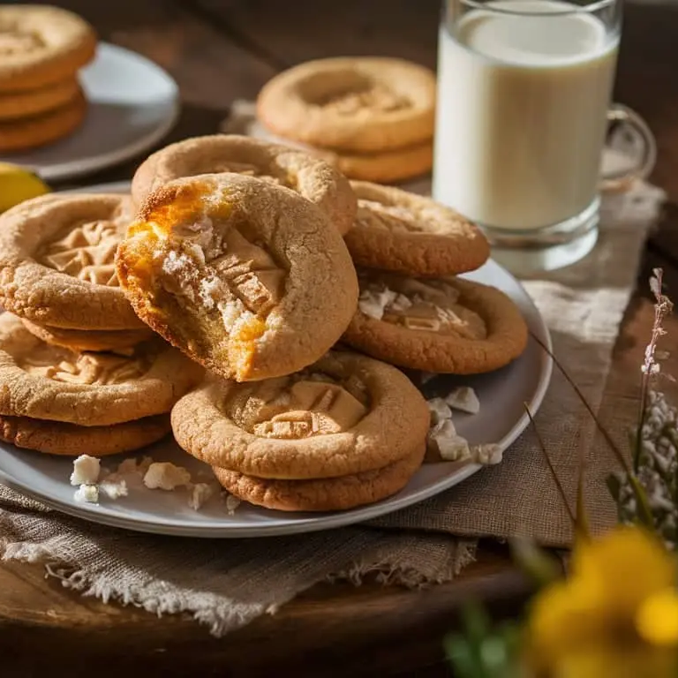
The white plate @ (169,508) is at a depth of 672 mm.
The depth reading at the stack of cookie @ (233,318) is 675 mm.
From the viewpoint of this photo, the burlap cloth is 667 mm away.
